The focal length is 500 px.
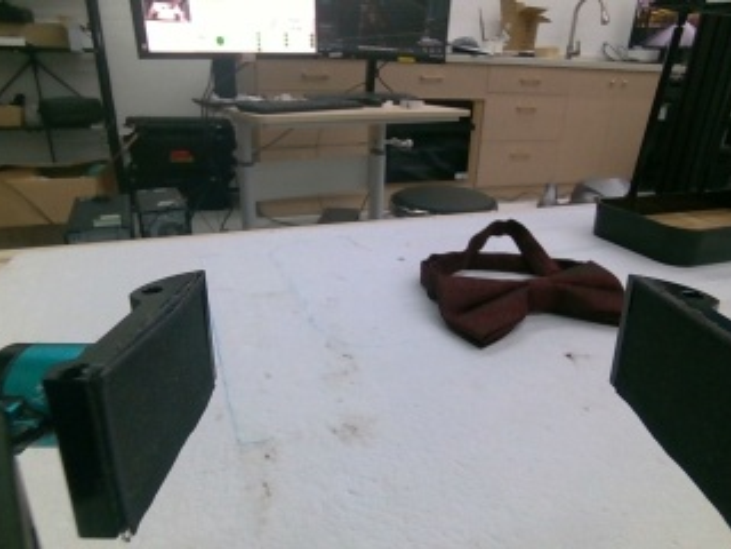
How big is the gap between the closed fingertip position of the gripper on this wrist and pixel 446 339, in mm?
162

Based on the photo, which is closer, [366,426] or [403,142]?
[366,426]

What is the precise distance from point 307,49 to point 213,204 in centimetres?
118.2

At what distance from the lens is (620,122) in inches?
122.99

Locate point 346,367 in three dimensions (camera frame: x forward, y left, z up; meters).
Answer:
(0.242, 0.010, -0.045)

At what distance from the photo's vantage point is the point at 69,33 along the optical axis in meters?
2.32

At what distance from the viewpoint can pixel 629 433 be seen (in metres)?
0.20

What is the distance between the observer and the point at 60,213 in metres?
2.13

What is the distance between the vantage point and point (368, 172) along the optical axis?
2110mm

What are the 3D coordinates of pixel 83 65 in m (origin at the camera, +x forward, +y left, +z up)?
(2.624, 1.508, 1.117)

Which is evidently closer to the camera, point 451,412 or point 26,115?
point 451,412

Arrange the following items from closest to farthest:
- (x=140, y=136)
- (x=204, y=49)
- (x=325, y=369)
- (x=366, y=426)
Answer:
(x=366, y=426)
(x=325, y=369)
(x=204, y=49)
(x=140, y=136)

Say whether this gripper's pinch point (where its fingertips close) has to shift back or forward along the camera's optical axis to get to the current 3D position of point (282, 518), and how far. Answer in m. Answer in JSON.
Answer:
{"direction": "forward", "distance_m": 0.048}

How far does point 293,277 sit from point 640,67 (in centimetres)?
338.8

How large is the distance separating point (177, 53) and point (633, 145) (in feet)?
9.50

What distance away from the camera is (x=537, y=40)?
9.863 feet

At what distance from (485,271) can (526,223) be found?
0.473ft

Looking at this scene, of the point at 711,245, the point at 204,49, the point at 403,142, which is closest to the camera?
the point at 711,245

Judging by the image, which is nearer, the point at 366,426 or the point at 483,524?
the point at 483,524

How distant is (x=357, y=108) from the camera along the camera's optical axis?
1.66m

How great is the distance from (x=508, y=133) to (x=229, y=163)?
1.61 metres

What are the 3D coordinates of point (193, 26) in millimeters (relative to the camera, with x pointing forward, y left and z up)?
(1491, 523, 751)

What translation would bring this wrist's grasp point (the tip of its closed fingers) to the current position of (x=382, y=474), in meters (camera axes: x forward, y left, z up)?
(0.066, 0.003, -0.065)

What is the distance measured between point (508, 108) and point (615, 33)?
98.6cm

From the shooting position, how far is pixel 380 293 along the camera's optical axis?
320 millimetres

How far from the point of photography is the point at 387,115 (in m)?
1.56

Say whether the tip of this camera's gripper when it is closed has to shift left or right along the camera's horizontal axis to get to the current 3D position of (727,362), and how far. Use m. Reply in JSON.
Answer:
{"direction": "right", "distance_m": 0.042}
